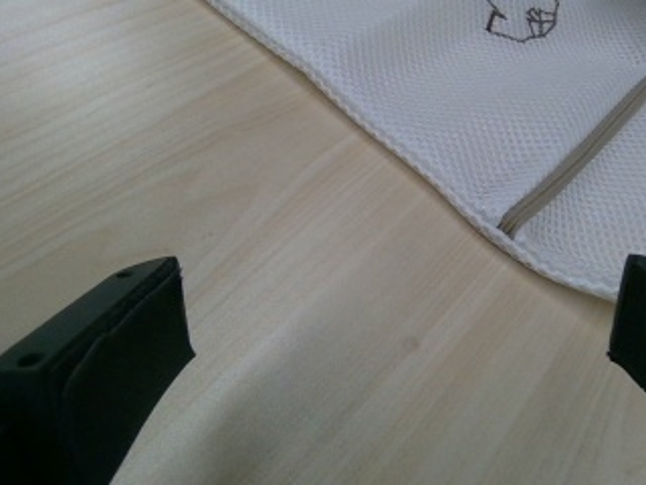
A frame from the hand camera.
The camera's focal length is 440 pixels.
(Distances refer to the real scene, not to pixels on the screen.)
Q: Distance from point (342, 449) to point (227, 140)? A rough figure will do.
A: About 5 inches.
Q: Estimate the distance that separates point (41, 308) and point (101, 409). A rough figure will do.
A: About 4 inches.
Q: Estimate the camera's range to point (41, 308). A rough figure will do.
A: About 6 inches.
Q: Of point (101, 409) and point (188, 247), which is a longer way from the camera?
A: Point (188, 247).
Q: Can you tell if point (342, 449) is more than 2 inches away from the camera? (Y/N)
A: Y.
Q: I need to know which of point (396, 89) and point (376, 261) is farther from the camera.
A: Point (396, 89).
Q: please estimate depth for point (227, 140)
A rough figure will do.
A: About 7 inches.
